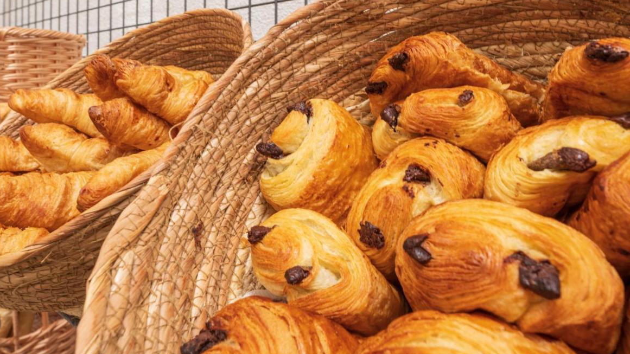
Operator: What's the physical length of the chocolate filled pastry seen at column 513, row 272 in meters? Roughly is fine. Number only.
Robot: 0.10
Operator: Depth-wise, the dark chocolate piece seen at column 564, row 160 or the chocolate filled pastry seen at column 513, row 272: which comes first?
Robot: chocolate filled pastry
